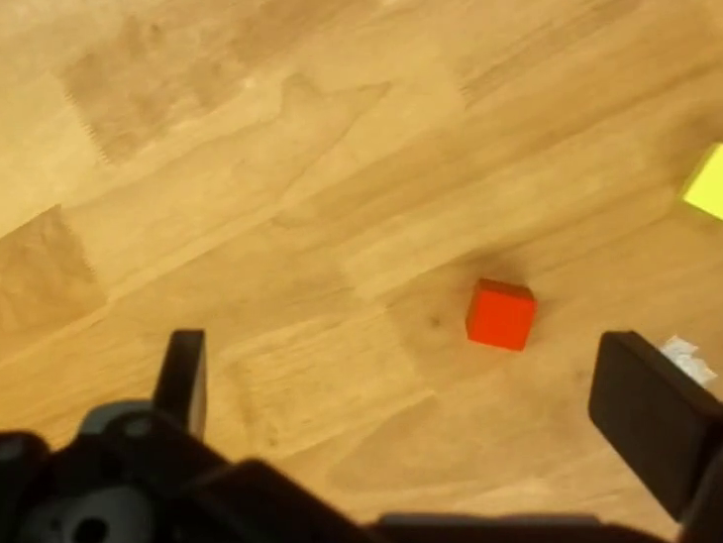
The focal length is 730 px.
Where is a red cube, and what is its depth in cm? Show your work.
Pixel: (500, 315)
Edges: (468, 307), (533, 322)
Size in pixels = √((533 − 468)² + (322 − 307)²) = 67 px
True size ≈ 3.7 cm
Depth = focal length × true size / size in pixels = 730 × 3.7 / 67 = 40.3 cm
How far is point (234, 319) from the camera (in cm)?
49.4
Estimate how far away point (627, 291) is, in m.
0.436
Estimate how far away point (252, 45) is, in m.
0.448
